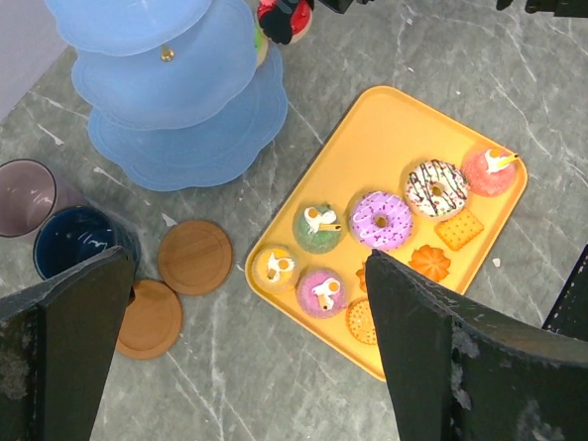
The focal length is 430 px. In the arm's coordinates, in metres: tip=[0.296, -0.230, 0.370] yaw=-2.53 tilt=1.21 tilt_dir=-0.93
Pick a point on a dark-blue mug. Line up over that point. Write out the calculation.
Dark-blue mug: pixel (79, 232)
Spot straight below the gripper: (283, 320)
Gap right in the picture ≈ -0.230 m
Gap up in the picture ≈ 0.093 m
Picture right, in the arm's axes = (cos(yaw), sin(yaw)) = (cos(-2.53), sin(-2.53)) = (-0.819, -0.574)
Picture up, in the arm's axes = (-sin(yaw), cos(yaw)) = (0.574, -0.819)
Move = gap right * picture right + gap up * picture up = -0.230 * (-0.819, -0.574) + 0.093 * (0.574, -0.819) = (0.242, 0.056) m
Goal = tip + move = (0.296, -0.230) + (0.242, 0.056) = (0.538, -0.174) m
Length of the move = sqrt(0.242^2 + 0.056^2) = 0.248 m
Lined up already (within 0.02 m)? 0.248 >= 0.02, so no
